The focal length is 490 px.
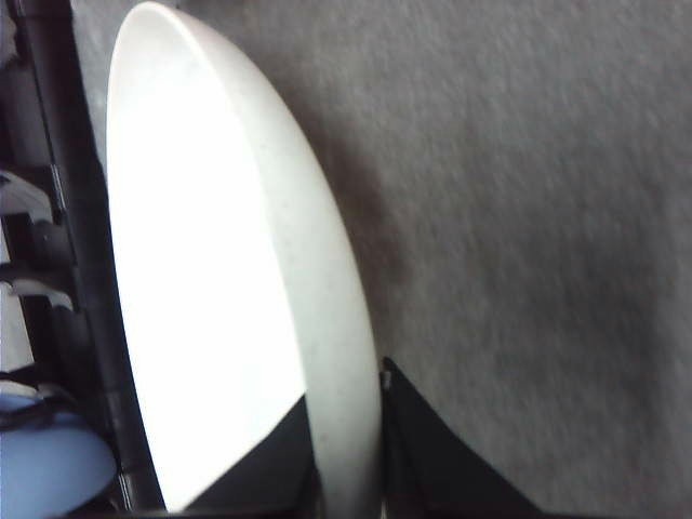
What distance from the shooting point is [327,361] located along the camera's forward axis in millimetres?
78

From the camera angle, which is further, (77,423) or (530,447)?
(77,423)

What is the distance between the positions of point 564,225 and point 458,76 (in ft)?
0.16

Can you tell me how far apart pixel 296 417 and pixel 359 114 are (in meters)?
0.10

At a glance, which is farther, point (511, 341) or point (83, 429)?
point (83, 429)

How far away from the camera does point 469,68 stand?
12.8 cm

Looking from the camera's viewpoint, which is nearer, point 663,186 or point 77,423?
point 663,186

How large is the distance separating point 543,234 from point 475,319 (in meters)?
0.03

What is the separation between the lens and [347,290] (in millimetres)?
84

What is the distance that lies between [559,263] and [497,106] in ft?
0.14

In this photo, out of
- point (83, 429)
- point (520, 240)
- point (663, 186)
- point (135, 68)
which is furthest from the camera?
point (83, 429)

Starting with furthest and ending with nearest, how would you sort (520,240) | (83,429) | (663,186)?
(83,429) > (520,240) > (663,186)

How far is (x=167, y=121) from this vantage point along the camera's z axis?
193mm

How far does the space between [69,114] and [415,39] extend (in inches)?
8.07

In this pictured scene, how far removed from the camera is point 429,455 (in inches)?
3.24

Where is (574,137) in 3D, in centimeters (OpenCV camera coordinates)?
(5.0, -2.8, 11.6)

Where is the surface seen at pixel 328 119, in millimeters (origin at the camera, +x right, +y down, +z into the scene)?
(-11, -46, 161)

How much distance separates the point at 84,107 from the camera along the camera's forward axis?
0.855ft

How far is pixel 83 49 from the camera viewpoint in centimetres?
25.4

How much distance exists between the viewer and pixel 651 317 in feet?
0.37

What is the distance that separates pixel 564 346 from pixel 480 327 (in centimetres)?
2.3

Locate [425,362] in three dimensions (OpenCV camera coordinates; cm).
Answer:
(2.1, 3.3, 15.7)

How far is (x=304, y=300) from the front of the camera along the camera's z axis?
0.08 m
